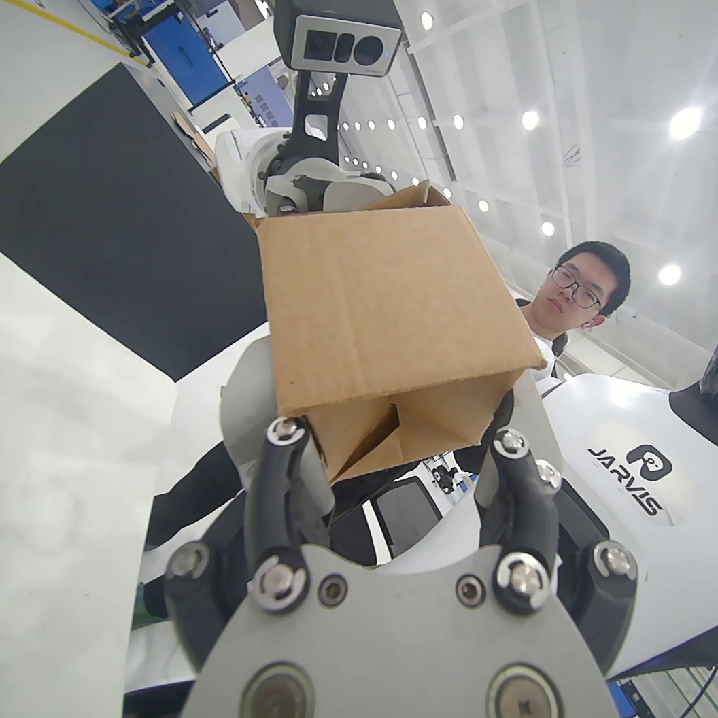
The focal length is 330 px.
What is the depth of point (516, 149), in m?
4.323
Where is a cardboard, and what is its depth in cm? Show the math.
Location: (400, 337)
Edges: (272, 356), (512, 301)
Size in pixels = √((512 - 272)² + (356 - 301)²) = 246 px
True size ≈ 7.9 cm
Distance from the camera = focal length × true size / size in pixels = 330 × 7.9 / 246 = 10.6 cm
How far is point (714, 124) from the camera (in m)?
2.387
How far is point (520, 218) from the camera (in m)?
5.039
